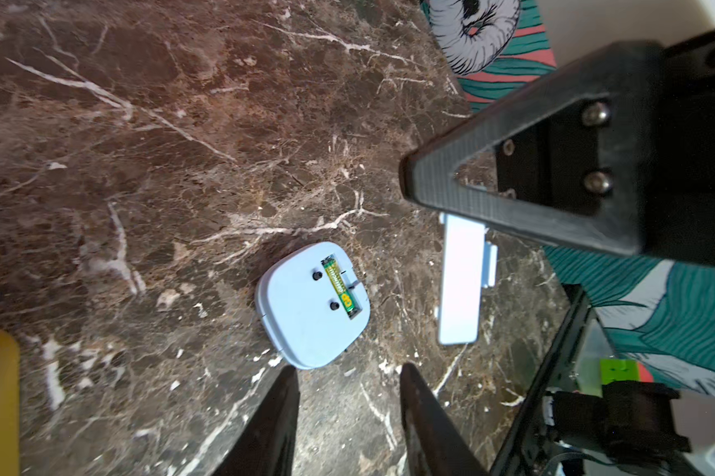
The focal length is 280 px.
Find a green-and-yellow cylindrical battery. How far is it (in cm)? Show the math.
Pixel: (340, 287)
Edges: (326, 257), (354, 314)
Apparent span = √((354 - 326)² + (314 - 257)²) = 64 px
Actual span ≈ 5.7 cm
Distance from the camera = focal length · actual span / apparent span = 280 · 5.7 / 64 = 24.9 cm
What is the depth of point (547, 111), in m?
0.091
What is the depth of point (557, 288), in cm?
55.9
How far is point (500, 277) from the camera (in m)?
0.467
